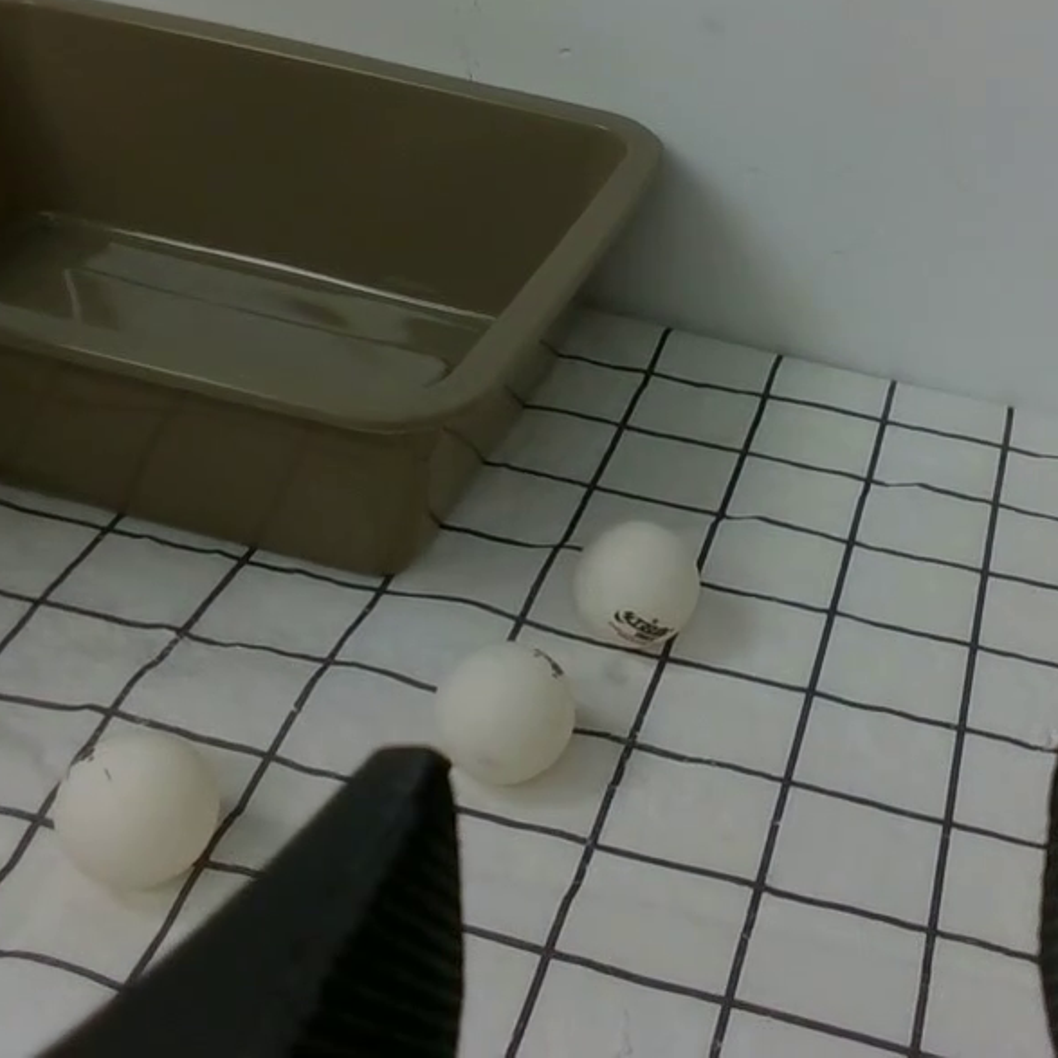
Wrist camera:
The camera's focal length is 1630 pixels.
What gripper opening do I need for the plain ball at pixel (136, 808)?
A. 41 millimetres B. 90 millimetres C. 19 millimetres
A.
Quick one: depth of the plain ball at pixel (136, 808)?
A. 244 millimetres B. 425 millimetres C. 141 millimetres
B.
